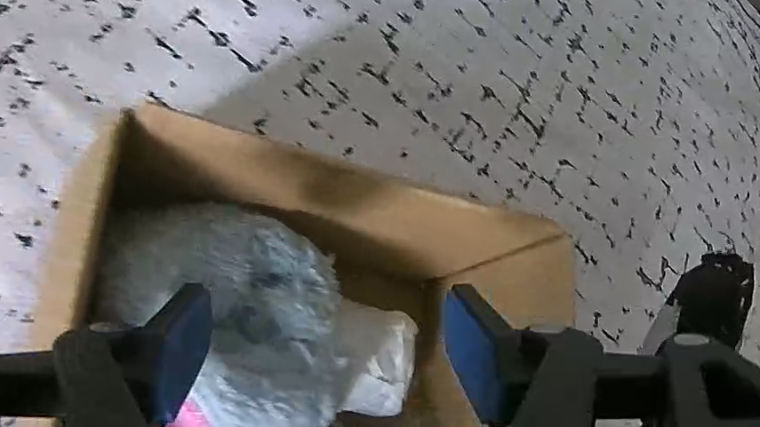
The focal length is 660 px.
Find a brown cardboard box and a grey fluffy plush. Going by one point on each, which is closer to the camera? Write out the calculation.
Brown cardboard box: at (404, 243), depth ≈ 22.6 cm
Grey fluffy plush: at (270, 387), depth ≈ 17.1 cm
Compare the depths: 17.1 < 22.6
Answer: grey fluffy plush
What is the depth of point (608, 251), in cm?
35.0
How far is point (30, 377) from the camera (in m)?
0.088
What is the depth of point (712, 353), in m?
0.086
